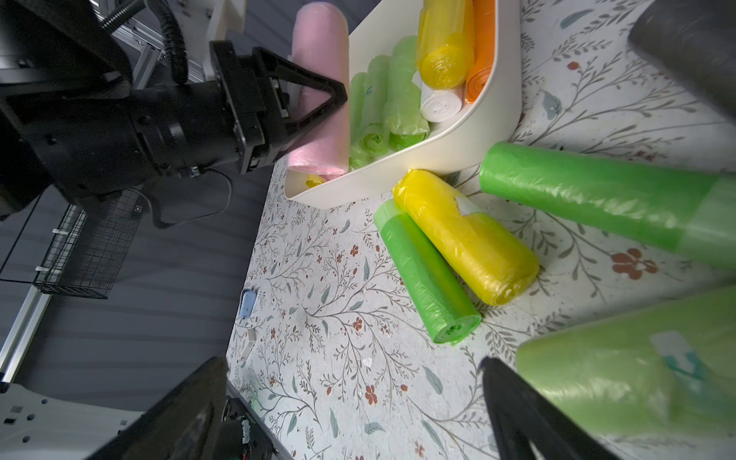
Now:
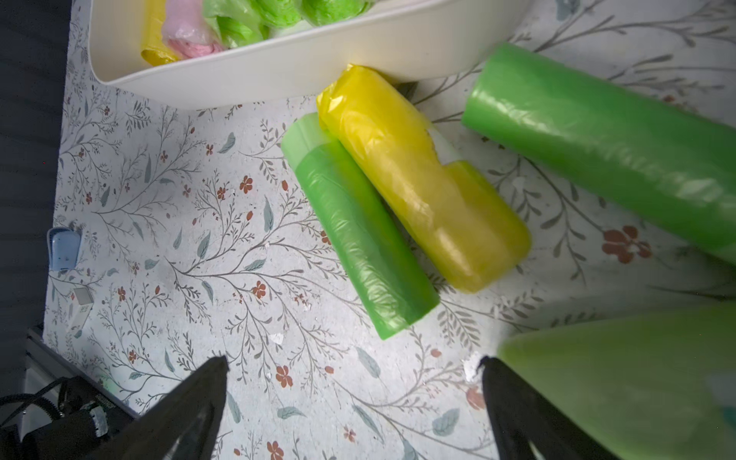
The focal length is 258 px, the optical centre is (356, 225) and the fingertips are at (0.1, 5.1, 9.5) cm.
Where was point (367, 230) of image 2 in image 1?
[421, 264]
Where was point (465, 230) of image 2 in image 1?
[479, 252]
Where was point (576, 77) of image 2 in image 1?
[541, 153]
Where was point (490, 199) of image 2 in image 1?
[499, 233]
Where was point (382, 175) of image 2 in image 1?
[428, 226]
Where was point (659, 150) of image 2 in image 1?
[597, 186]
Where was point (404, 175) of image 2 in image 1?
[440, 224]
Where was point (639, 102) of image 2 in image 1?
[583, 159]
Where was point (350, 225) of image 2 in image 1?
[410, 261]
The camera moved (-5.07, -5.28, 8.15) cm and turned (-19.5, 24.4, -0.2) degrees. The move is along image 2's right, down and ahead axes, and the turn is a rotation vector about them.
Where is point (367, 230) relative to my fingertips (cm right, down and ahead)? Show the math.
Same point in image 1: (421, 264)
Lens distortion: small
With the camera's turn undone = (421, 264) rotated by (19.5, -24.4, 0.2) degrees = (308, 174)
Disparity in x = 308 - 367 = -59 px
Pixels from centre = 308 - 356 = -48 px
Depth = (focal length × move right - pixels from centre × move ahead) / disparity = (258 × (-5.07) - (-48) × 8.15) / (-59) = (-1308.06 - (-391.2)) / (-59) = -916.86 / (-59) = 15.5 cm
Right of the camera = (x - centre x) × depth / focal length = (367 - 356) × 15.5 / 258 = 0.7 cm
Down from the camera = (y - centre y) × depth / focal length = (230 - 225) × 15.5 / 258 = 0.3 cm
From the fingertips = (right, down, depth) - fingertips = (0.7, 0.3, 15.5) - (0.1, 5.1, 9.5) = (0.6, -4.8, 6.0) cm
Would the fingertips close on that exact spot? no
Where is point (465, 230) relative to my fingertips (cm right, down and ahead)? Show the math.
Same point in image 1: (479, 252)
Lens distortion: small
With the camera's turn undone = (479, 252) rotated by (19.5, -24.4, 0.2) degrees = (361, 164)
Disparity in x = 361 - 465 = -104 px
Pixels from centre = 361 - 356 = 5 px
Depth = (focal length × move right - pixels from centre × move ahead) / disparity = (258 × (-5.07) - 5 × 8.15) / (-104) = (-1308.06 - 40.75) / (-104) = -1348.81 / (-104) = 13.0 cm
Right of the camera = (x - centre x) × depth / focal length = (465 - 356) × 13.0 / 258 = 5.5 cm
Down from the camera = (y - centre y) × depth / focal length = (230 - 225) × 13.0 / 258 = 0.3 cm
From the fingertips = (right, down, depth) - fingertips = (5.5, 0.3, 13.0) - (0.1, 5.1, 9.5) = (5.4, -4.8, 3.5) cm
Would the fingertips close on that exact spot? no
